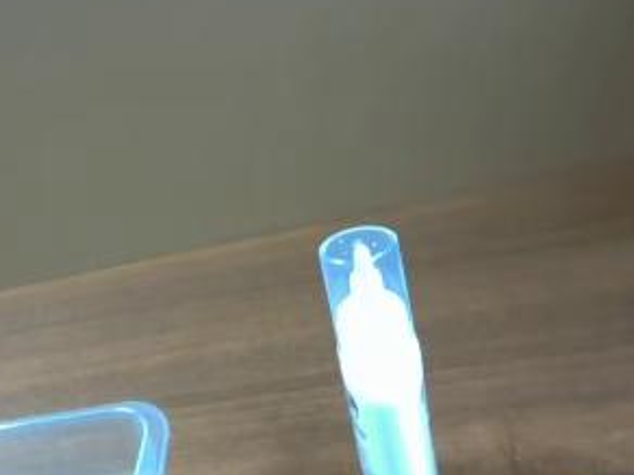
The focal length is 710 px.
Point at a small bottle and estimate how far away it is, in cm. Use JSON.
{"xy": [363, 267], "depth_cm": 26.0}
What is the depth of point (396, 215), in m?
0.60
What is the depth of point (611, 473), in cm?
31.0
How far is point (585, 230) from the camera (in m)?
0.50
